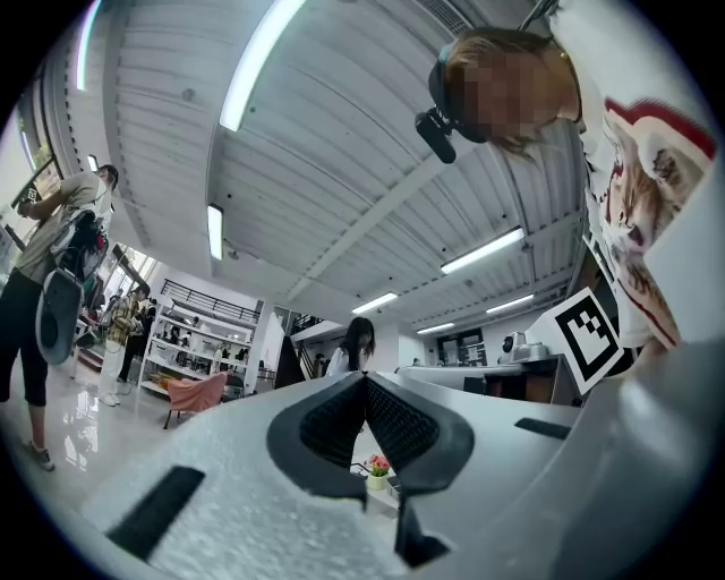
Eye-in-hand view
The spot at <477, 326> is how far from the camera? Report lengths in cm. 544 cm.
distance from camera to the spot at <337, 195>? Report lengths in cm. Around 191 cm.
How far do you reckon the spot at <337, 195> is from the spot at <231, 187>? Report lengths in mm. Just about 1398 mm.
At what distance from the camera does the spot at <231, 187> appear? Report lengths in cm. I'd say 168 cm.
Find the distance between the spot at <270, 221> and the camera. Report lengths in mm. 2221 mm or so.
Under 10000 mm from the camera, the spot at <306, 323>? yes
